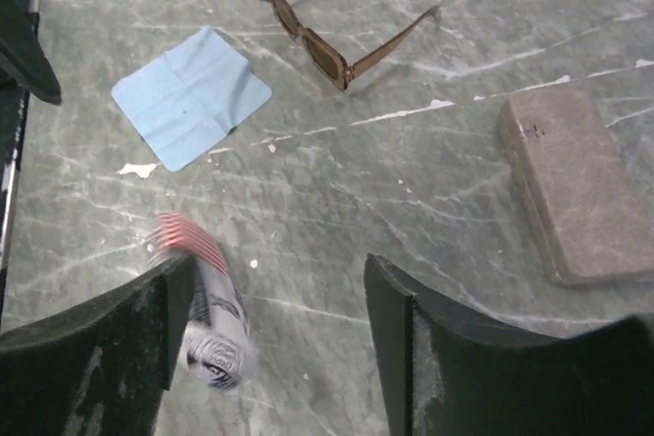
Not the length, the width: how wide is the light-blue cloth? Roughly 135 millimetres
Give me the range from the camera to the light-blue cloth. Roughly 407 millimetres
